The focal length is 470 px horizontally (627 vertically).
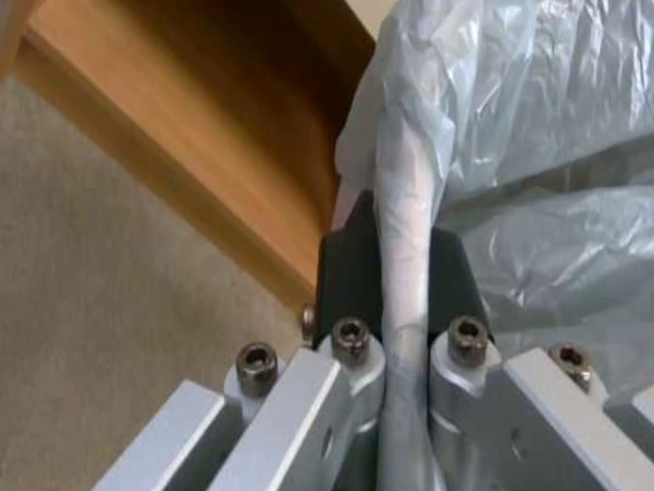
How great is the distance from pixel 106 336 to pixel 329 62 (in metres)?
0.426

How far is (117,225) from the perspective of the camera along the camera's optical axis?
445 millimetres

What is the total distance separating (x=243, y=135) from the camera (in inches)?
19.91

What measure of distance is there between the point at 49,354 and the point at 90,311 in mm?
41

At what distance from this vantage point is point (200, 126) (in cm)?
46.5

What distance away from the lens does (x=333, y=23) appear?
64.7 centimetres

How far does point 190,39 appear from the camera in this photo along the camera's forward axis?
1.600 feet

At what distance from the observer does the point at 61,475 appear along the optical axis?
0.363 m

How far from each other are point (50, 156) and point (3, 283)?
95 millimetres

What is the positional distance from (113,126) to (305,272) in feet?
0.721

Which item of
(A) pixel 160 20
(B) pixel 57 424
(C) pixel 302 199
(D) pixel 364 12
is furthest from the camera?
(C) pixel 302 199

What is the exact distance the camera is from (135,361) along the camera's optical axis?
1.394ft

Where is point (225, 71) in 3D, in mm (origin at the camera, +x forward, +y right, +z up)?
(513, -112, 145)

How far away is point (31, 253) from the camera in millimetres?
386

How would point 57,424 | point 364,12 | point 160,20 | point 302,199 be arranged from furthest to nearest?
point 302,199 > point 160,20 > point 57,424 > point 364,12

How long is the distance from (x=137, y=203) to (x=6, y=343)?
0.486ft

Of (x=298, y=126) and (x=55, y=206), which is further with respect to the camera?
(x=298, y=126)

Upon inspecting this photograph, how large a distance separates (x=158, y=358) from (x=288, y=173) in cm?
20.8

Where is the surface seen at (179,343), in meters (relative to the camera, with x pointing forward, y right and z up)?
(0.458, -0.142, -0.070)

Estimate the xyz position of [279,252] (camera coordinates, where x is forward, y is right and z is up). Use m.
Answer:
(0.497, -0.050, -0.005)

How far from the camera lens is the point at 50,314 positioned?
384 millimetres

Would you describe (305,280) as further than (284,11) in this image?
No

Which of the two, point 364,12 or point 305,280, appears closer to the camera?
point 364,12
